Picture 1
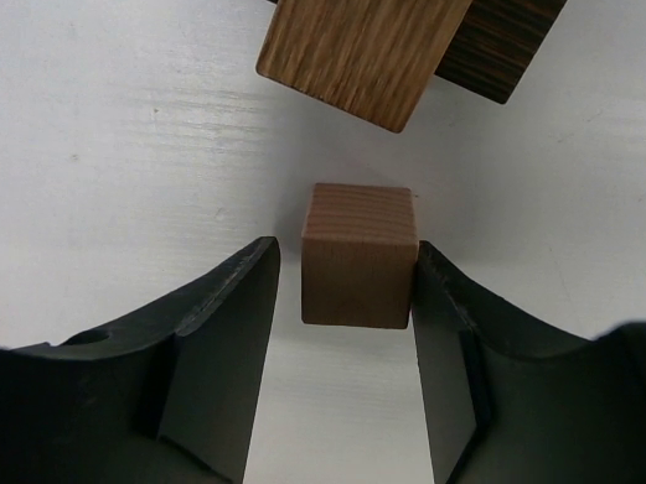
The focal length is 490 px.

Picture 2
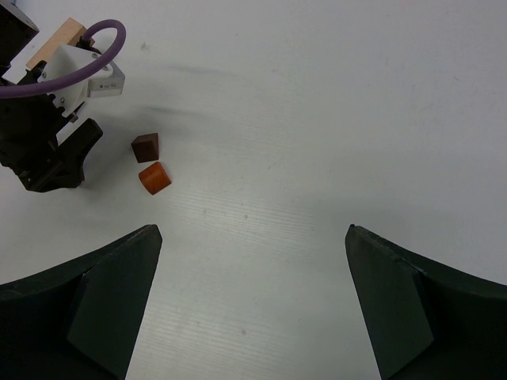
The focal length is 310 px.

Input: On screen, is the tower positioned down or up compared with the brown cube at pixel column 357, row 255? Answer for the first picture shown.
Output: Up.
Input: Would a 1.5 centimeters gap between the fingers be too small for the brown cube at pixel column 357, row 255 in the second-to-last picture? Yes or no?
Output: Yes.
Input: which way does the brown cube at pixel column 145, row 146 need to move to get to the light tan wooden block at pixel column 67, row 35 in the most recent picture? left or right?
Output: Left.
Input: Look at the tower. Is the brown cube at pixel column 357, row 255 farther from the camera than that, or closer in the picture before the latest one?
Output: Farther.
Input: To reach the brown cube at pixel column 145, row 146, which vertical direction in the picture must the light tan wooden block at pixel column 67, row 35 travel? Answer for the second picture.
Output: Down.
